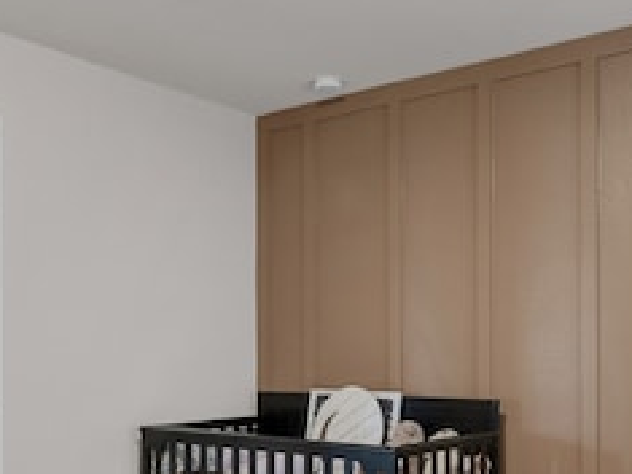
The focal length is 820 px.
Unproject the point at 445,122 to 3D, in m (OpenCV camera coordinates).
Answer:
(0.56, -0.47, 3.62)

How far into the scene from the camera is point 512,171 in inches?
133

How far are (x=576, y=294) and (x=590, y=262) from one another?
0.44 ft

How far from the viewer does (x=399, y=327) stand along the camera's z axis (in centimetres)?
363

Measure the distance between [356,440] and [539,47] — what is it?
1.73m

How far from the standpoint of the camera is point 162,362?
12.2 feet

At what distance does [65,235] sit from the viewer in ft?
11.2

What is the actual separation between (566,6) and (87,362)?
7.49ft

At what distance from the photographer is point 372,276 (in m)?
3.77

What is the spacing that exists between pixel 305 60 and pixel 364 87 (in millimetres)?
443

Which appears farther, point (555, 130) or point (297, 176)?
point (297, 176)

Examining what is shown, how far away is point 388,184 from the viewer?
3.77 m

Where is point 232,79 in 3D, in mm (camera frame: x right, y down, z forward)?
(-351, -662, 3777)

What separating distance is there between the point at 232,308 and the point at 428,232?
1.09 m

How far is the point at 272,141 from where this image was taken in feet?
14.0

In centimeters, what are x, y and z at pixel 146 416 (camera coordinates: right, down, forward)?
(-74, 80, 361)

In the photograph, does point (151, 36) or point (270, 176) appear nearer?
point (151, 36)

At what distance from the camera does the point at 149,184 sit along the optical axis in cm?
378

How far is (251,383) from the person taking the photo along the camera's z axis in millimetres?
4133

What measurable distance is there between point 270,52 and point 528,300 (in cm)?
142
